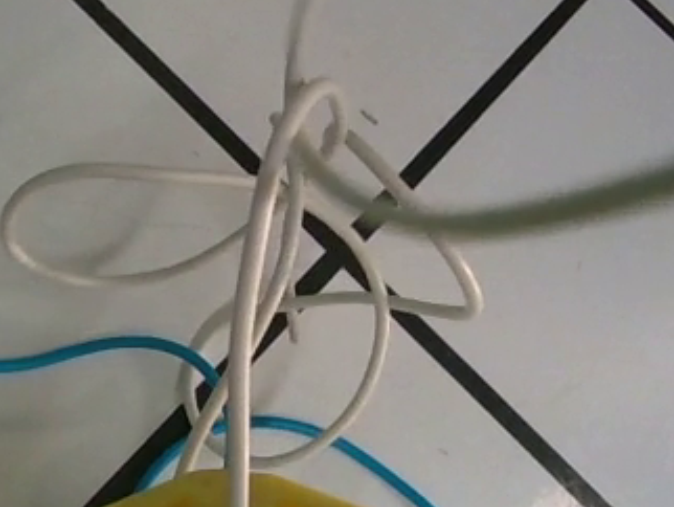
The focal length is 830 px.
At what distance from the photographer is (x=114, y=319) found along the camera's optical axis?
129 millimetres

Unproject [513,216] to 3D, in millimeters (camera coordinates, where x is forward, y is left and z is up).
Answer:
(164, -33, 7)

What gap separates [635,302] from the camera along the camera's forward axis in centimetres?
16.9

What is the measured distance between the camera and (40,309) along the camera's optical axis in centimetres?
12.4

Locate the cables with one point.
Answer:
(271, 233)

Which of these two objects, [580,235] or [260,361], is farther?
[580,235]

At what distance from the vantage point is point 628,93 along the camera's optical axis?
0.185m

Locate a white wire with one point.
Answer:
[241, 443]

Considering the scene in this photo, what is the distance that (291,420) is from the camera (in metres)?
0.135

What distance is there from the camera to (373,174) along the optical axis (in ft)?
0.510

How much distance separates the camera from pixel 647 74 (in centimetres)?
18.9

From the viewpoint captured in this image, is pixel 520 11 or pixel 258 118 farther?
pixel 520 11

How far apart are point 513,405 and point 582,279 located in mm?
30

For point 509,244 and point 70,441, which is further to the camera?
point 509,244

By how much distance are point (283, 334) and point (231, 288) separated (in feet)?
0.038

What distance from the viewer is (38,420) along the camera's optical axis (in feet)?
0.393

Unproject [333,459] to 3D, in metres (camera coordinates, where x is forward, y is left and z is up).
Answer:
(0.136, 0.001, -0.033)

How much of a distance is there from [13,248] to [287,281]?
45 mm

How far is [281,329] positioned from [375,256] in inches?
0.91
